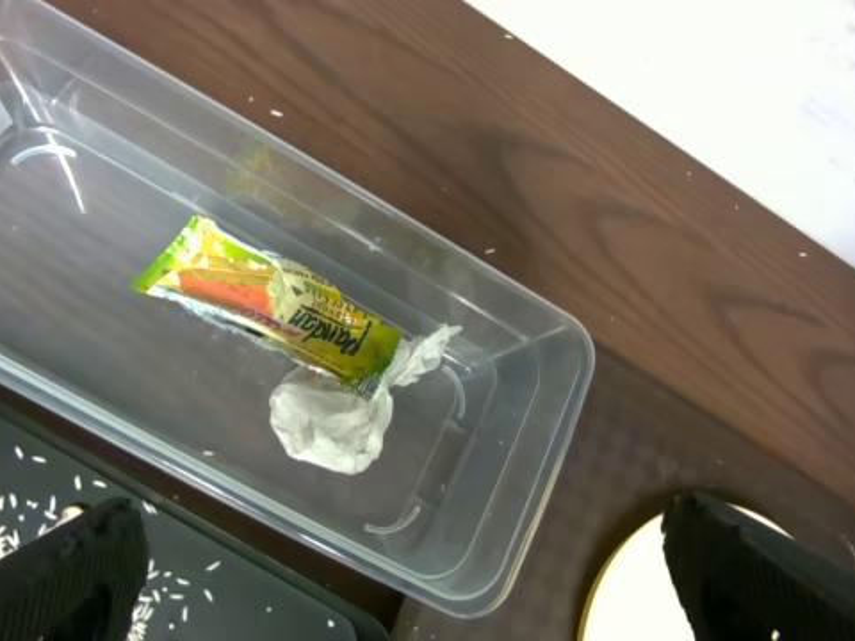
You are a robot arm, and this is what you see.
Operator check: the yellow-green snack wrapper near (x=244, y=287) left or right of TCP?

Left.

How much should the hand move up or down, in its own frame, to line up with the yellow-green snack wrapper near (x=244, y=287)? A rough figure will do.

Down by 4 centimeters.

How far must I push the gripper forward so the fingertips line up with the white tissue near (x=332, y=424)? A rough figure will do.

16 centimeters.

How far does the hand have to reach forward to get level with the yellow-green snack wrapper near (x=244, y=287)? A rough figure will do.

21 centimeters.

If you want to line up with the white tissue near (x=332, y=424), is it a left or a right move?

Left.

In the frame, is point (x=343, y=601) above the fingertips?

No.

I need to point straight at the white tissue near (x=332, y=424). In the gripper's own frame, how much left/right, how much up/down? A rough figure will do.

Left by 3 centimeters / down by 10 centimeters.

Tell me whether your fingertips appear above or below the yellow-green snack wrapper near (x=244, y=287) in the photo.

Below.

